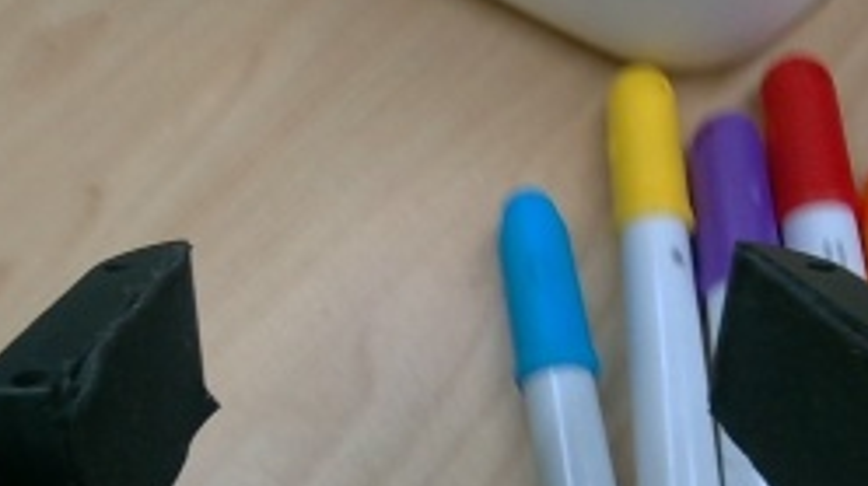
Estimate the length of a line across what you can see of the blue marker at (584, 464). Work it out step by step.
Physical size ≈ 1.4 cm
Edges: (539, 473), (611, 460)
Apparent size = sqrt((611 - 539)^2 + (473 - 460)^2) = 73 px
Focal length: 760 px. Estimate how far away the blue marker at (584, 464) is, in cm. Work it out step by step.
Depth = focal length * physical size / apparent size = 760 * 1.4 / 73 = 14.6 cm
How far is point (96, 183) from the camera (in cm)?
21.9
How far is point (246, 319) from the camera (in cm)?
18.8
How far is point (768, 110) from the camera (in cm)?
17.7
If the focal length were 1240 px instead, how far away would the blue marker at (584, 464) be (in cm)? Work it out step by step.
Depth = focal length * physical size / apparent size = 1240 * 1.4 / 73 = 23.8 cm
